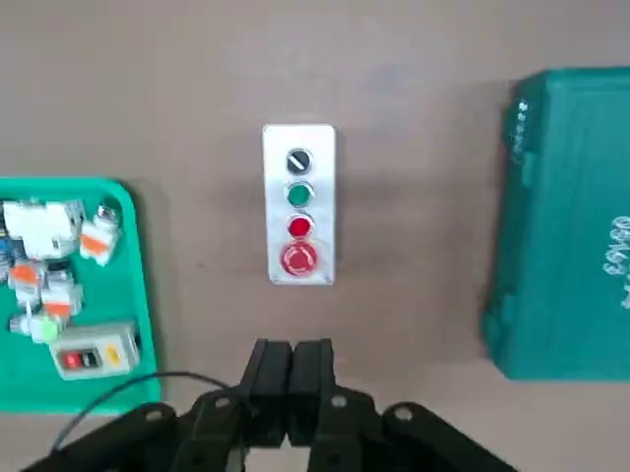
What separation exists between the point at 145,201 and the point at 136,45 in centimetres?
17.7

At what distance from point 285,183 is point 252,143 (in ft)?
0.303

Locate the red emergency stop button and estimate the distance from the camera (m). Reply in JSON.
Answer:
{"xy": [298, 259], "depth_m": 0.403}

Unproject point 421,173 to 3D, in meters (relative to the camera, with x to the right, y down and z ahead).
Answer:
(0.123, -0.079, 0.451)

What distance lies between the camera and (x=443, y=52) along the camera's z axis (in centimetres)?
41.2

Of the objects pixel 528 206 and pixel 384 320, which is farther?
pixel 384 320

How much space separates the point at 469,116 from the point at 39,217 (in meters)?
0.517

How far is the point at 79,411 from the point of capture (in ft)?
1.801

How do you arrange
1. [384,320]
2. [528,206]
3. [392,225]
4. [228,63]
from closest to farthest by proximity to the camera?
[528,206] → [228,63] → [392,225] → [384,320]

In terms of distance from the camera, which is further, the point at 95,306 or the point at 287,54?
the point at 95,306

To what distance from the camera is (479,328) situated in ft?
1.664

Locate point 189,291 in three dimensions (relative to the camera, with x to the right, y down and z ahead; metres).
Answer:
(-0.172, 0.069, 0.508)

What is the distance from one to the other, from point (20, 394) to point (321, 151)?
0.567 m

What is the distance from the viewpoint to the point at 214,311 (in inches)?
20.26

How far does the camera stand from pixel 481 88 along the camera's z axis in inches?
16.59

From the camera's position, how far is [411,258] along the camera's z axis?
0.481m

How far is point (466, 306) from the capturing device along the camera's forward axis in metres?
0.498

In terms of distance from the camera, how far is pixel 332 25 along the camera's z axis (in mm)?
409
